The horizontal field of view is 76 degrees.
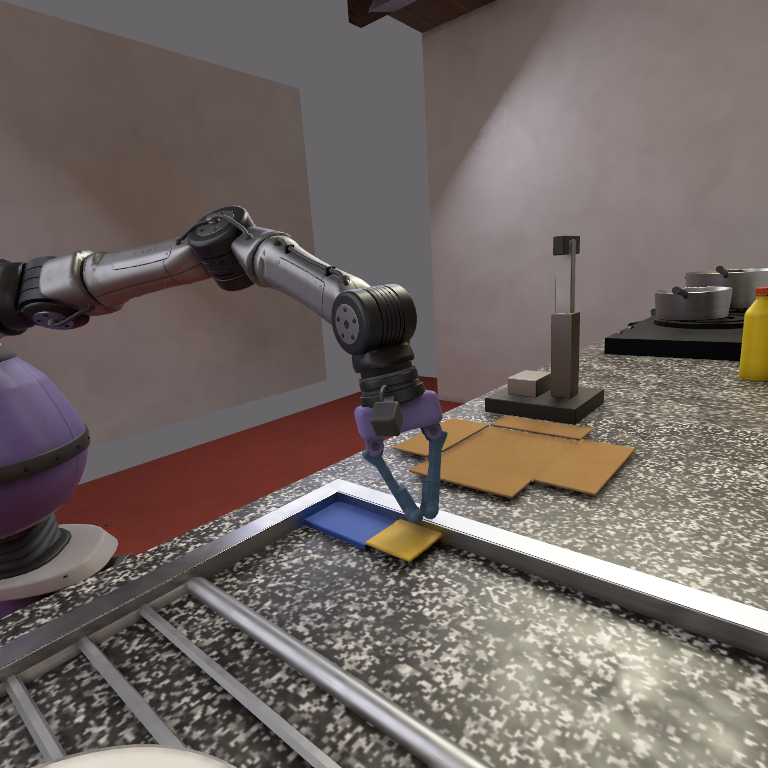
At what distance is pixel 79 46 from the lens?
354.4 cm

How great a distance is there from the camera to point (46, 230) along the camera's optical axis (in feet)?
11.472

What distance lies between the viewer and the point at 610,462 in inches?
26.90

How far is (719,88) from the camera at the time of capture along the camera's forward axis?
9.148 feet

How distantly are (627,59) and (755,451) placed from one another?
3.277m

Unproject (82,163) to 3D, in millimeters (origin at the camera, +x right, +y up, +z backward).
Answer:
(-2215, 1620, -3627)

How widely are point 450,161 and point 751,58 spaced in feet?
6.358

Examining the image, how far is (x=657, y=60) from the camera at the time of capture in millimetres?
2944

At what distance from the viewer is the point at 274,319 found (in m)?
5.068

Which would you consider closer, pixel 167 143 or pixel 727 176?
pixel 727 176

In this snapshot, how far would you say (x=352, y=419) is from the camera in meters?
4.112

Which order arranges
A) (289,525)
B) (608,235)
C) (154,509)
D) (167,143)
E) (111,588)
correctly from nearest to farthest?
(111,588), (289,525), (154,509), (608,235), (167,143)

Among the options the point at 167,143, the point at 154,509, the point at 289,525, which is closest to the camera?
the point at 289,525

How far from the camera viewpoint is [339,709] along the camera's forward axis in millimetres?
337

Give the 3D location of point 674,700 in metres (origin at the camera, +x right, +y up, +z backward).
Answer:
(0.192, -0.209, -0.327)

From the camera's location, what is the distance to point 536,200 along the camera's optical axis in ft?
11.740

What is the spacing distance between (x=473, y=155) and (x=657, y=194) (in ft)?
4.525

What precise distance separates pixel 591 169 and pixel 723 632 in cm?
353.6

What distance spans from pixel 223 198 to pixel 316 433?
2385 millimetres

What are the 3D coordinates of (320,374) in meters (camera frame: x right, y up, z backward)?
(-0.724, 0.108, -5.626)

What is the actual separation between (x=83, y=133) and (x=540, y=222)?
3404 mm

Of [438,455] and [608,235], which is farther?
[608,235]

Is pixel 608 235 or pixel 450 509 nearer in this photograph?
pixel 450 509
